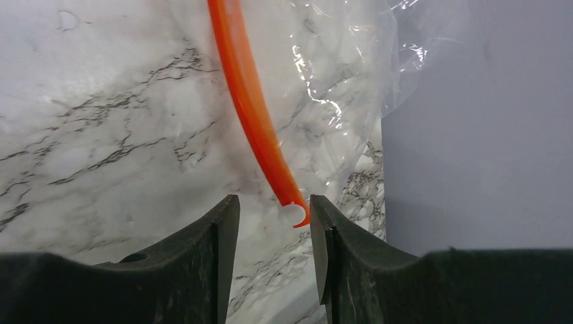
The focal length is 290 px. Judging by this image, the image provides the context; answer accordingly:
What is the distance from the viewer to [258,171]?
0.185 m

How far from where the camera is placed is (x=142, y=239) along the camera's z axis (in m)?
0.142

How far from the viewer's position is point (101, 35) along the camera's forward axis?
0.383 ft

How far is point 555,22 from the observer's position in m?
0.206

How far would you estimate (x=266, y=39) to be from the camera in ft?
0.568

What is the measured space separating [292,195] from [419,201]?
0.718 feet

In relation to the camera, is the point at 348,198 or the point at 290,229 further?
the point at 348,198

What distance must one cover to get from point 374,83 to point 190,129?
17.9 centimetres

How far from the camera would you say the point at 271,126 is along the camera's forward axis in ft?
0.594

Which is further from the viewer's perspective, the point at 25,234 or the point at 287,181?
the point at 287,181

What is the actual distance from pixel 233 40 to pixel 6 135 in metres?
0.103

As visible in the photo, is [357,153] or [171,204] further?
[357,153]

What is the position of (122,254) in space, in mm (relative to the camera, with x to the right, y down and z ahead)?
(-78, 42, 136)

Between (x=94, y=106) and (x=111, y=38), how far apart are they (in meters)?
0.029

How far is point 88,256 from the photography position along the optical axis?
0.414 feet

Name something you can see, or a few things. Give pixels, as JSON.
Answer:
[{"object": "crumpled clear zip-top bag", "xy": [351, 81]}]

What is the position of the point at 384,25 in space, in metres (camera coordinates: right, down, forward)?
(0.084, -0.123, 0.257)

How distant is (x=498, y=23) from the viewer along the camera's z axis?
0.749ft
